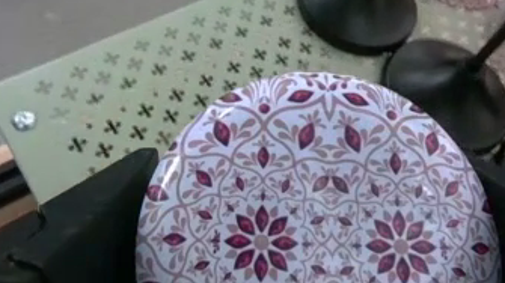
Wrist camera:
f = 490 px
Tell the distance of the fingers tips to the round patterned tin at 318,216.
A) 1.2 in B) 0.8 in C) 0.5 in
A) 1.2 in
